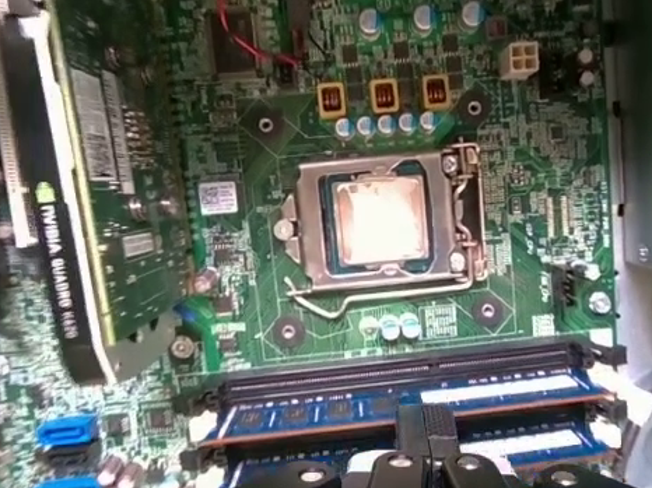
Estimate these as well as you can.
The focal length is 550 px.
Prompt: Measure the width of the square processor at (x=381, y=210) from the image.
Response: around 0.032 m

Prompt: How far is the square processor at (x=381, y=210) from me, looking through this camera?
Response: around 0.198 m

